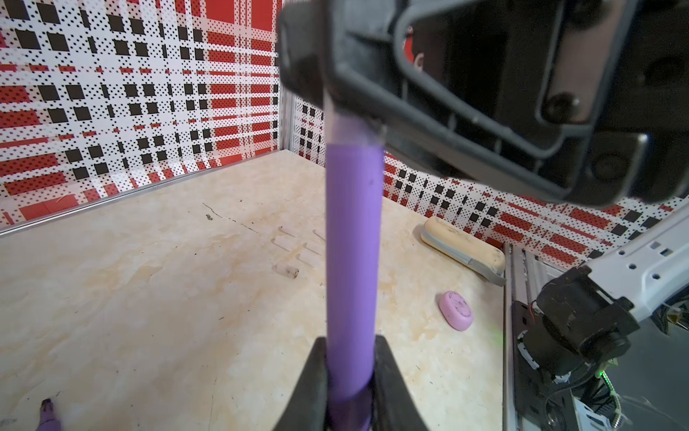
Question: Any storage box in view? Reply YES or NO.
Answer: NO.

Question: Give the pixel coordinates of the beige block.
Answer: [463, 247]

